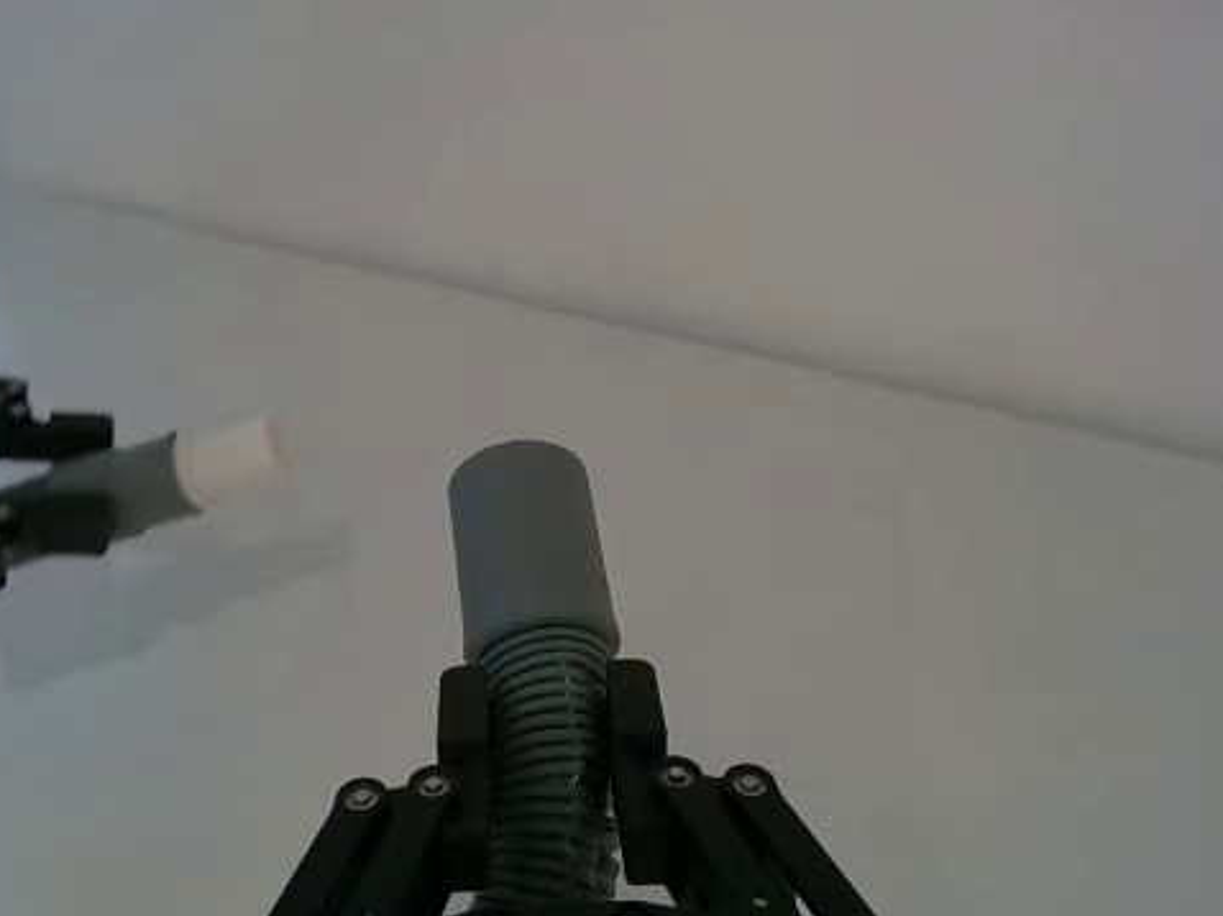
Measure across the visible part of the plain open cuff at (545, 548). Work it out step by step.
Actual size: about 2.5 cm
Endpoints: (457, 557), (599, 543)
Size in pixels = sqrt((599 - 457)^2 + (557 - 543)^2) = 143 px
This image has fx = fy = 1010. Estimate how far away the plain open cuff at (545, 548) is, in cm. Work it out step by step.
Depth = focal length * actual size / size in pixels = 1010 * 2.5 / 143 = 17.7 cm
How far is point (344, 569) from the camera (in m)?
0.390
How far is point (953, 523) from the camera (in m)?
0.383
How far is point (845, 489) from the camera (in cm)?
40.2
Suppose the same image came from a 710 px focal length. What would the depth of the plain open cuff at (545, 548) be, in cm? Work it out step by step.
Depth = focal length * actual size / size in pixels = 710 * 2.5 / 143 = 12.4 cm
